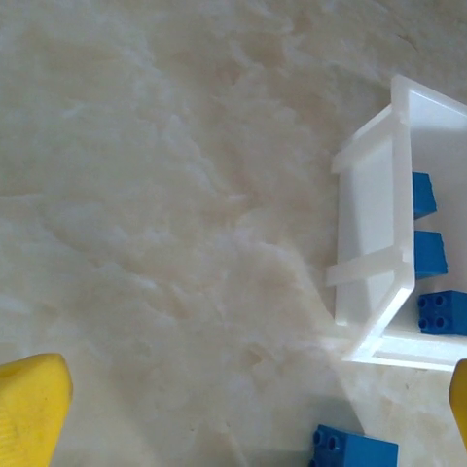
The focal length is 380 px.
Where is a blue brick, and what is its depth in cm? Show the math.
Pixel: (431, 263)
Edge pixels: (431, 232), (431, 276)
Apparent size = 276 − 232 = 44 px
Actual size ≈ 3.4 cm
Depth = focal length × actual size / apparent size = 380 × 3.4 / 44 = 29.4 cm
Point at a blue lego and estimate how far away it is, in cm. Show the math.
Pixel: (338, 448)
Edge pixels: (313, 445), (397, 445)
Apparent size = 397 − 313 = 84 px
Actual size ≈ 5.0 cm
Depth = focal length × actual size / apparent size = 380 × 5.0 / 84 = 22.6 cm
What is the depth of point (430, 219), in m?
0.332
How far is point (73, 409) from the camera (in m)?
0.198
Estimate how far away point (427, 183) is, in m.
0.297
